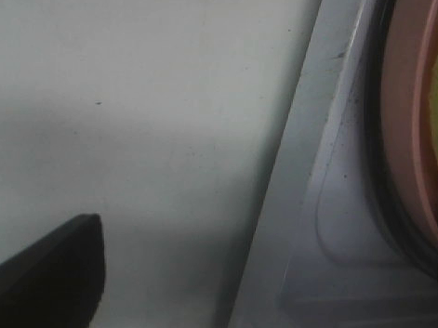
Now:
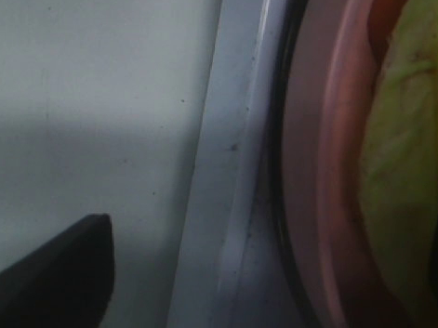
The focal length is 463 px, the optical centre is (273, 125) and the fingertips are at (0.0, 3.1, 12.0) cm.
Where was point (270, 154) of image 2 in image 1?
[366, 61]
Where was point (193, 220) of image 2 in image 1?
[300, 111]
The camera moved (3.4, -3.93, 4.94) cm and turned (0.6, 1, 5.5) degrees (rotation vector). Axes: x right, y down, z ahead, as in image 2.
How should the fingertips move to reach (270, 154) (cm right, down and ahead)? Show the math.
Match in image 1: (366, 61)
Lens distortion: small
With the camera's turn undone = (366, 61) rotated by (-0.6, -1, -5.5) degrees = (351, 58)
Disparity in y = 58 - 154 = -96 px
Pixels from centre = 58 - 125 = -67 px
Depth = (focal length × move down - pixels from centre × move ahead) / disparity = (463 × (-3.93) - (-67) × 4.94) / (-96) = (-1819.59 - (-330.98)) / (-96) = -1488.61 / (-96) = 15.5 cm
Right of the camera = (x - centre x) × depth / focal length = (270 - 273) × 15.5 / 463 = -0.1 cm
Down from the camera = (y - centre y) × depth / focal length = (154 - 125) × 15.5 / 463 = 1.0 cm
Offset = (right, down, depth) - fingertips = (-0.1, 1.0, 15.5) - (0.0, 3.1, 12.0) = (-0.1, -2.1, 3.5) cm
If I closed now, would that point be between the fingertips? no
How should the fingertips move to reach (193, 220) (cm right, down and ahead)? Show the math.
Match in image 1: (300, 111)
Lens distortion: small
With the camera's turn undone = (300, 111) rotated by (-0.6, -1, -5.5) degrees = (291, 114)
Disparity in y = 114 - 220 = -106 px
Pixels from centre = 114 - 125 = -11 px
Depth = (focal length × move down - pixels from centre × move ahead) / disparity = (463 × (-3.93) - (-11) × 4.94) / (-106) = (-1819.59 - (-54.34)) / (-106) = -1765.25 / (-106) = 16.7 cm
Right of the camera = (x - centre x) × depth / focal length = (193 - 273) × 16.7 / 463 = -2.9 cm
Down from the camera = (y - centre y) × depth / focal length = (220 - 125) × 16.7 / 463 = 3.4 cm
Offset = (right, down, depth) - fingertips = (-2.9, 3.4, 16.7) - (0.0, 3.1, 12.0) = (-2.9, 0.3, 4.7) cm
If I closed now, would that point be between the fingertips? no
